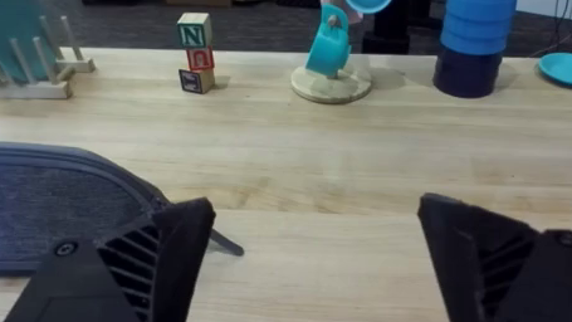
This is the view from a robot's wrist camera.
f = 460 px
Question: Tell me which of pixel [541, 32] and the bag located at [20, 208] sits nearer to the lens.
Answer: The bag located at [20, 208].

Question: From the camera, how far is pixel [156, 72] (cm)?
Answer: 61.7 centimetres.

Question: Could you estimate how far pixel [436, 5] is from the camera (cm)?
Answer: 271.3 centimetres.

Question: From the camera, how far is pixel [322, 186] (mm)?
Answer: 425 millimetres.

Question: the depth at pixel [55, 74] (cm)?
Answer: 62.0 centimetres.

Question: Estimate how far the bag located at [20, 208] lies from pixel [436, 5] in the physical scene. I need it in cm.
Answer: 278.5 centimetres.

